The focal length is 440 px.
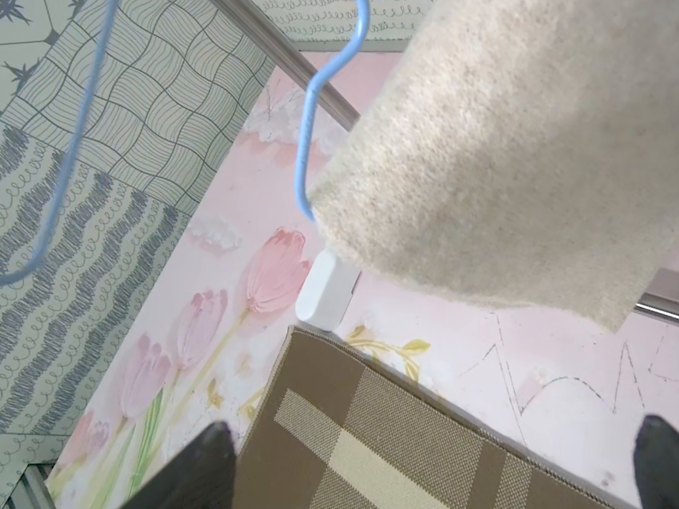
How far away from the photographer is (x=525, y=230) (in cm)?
17.4

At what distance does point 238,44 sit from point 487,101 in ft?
2.560

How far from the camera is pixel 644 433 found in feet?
0.281

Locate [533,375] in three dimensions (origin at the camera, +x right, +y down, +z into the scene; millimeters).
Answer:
(164, 95, 359)

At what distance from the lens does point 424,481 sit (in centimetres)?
38.5

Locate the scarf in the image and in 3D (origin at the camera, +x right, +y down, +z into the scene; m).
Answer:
[555,82], at (0.072, -0.053, 0.131)

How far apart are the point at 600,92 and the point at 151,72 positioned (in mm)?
739

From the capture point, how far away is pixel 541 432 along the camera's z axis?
34.3 centimetres

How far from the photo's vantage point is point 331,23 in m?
0.698

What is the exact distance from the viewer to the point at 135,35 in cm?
70.6

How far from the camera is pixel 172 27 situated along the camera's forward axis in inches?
28.95

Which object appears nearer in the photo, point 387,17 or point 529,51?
point 529,51

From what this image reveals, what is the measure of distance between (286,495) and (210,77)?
621 mm

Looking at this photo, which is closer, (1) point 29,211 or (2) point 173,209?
(1) point 29,211

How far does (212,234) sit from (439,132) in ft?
2.061

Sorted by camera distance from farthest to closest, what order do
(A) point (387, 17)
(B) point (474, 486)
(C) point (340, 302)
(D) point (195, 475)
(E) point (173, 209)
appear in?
(E) point (173, 209), (A) point (387, 17), (C) point (340, 302), (B) point (474, 486), (D) point (195, 475)

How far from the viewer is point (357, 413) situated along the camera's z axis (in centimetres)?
44.8

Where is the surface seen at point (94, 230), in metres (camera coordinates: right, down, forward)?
(-0.355, -0.040, 0.750)
